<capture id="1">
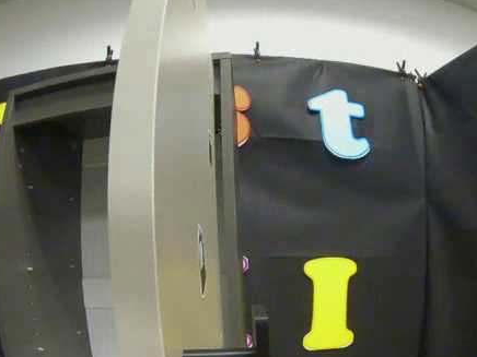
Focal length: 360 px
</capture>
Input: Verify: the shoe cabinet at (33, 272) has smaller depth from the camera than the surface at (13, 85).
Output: Yep
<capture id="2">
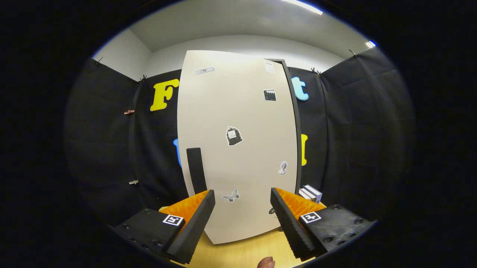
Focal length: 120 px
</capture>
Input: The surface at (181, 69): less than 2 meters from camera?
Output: Yep
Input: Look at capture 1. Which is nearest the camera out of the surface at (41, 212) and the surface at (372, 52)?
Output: Between the surface at (41, 212) and the surface at (372, 52), the one closer to the camera is the surface at (41, 212).
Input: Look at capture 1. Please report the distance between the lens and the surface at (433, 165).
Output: The estimated depth of the surface at (433, 165) from the camera is 1.02 meters.
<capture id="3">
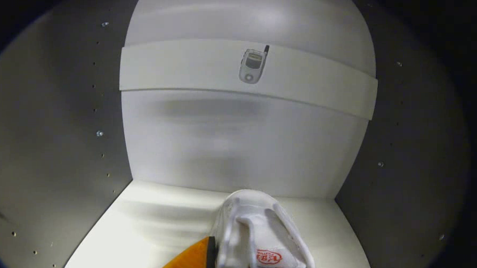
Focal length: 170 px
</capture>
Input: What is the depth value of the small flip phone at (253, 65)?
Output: The depth of the small flip phone at (253, 65) is 0.18 meters.
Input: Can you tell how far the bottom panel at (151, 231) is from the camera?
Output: The bottom panel at (151, 231) is at a depth of 0.15 meters.
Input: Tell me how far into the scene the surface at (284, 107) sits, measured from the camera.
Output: Along the camera's viewing axis, the surface at (284, 107) is 0.20 meters out.
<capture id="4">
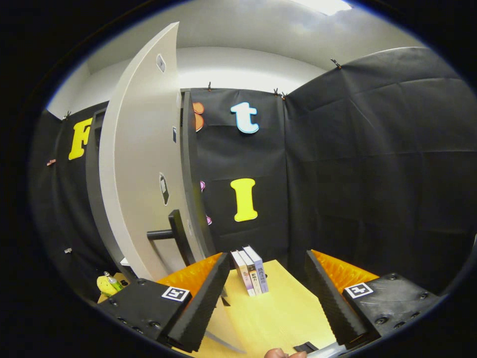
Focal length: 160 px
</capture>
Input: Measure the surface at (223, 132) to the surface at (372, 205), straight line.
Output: As the crow flies, the surface at (223, 132) to the surface at (372, 205) is 0.93 meters.
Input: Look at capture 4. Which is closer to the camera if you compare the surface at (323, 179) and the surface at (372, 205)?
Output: Depth-wise, of the surface at (323, 179) and the surface at (372, 205), the nearer is the surface at (372, 205).
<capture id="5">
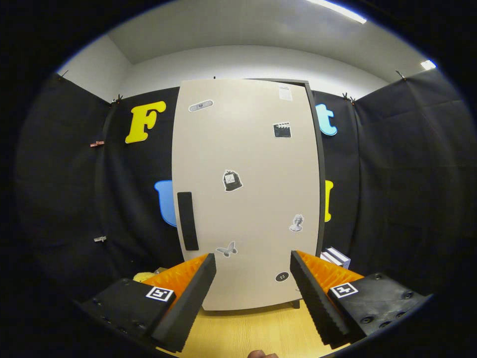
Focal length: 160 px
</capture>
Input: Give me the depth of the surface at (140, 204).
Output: In camera coordinates, the surface at (140, 204) has a depth of 0.76 meters.
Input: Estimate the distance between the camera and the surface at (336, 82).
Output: From the lens, the surface at (336, 82) is about 0.91 meters away.
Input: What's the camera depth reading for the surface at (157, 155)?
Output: Measured from the camera, the surface at (157, 155) is 0.78 meters away.
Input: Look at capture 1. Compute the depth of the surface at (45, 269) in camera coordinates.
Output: Seen from the camera, the surface at (45, 269) lies at a depth of 0.57 meters.
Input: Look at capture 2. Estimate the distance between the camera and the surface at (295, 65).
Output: The z-distance from the camera to the surface at (295, 65) is 0.90 meters.
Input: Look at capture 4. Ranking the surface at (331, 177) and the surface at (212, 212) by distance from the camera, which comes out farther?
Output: Measured from the camera, the farther of the surface at (331, 177) and the surface at (212, 212) is the surface at (212, 212).
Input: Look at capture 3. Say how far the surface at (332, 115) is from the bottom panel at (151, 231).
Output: A straight line from the surface at (332, 115) to the bottom panel at (151, 231) would be 0.27 meters long.
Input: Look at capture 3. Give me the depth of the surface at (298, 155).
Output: The image puts the surface at (298, 155) at a depth of 0.22 meters.
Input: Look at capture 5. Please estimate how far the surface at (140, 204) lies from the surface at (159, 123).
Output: The 3D distance between the surface at (140, 204) and the surface at (159, 123) comes to 0.52 meters.
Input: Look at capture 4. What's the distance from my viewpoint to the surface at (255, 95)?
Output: The surface at (255, 95) lies at roughly 1.03 meters from the camera.
